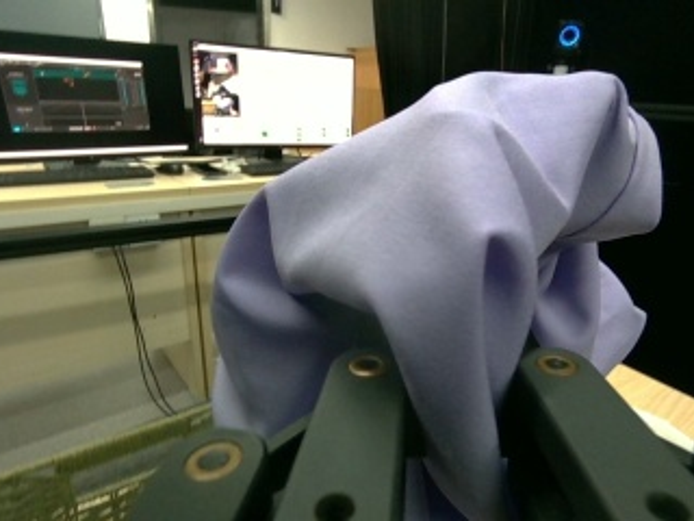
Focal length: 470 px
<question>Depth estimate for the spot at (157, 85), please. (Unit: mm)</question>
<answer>About 1551 millimetres</answer>
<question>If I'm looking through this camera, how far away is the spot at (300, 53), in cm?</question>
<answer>About 171 centimetres</answer>
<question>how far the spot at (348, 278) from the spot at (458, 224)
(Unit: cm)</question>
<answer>About 2 centimetres</answer>
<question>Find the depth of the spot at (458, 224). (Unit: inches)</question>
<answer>About 3 inches</answer>
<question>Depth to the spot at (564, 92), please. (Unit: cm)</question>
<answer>About 8 centimetres</answer>
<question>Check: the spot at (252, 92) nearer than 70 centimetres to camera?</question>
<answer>No</answer>
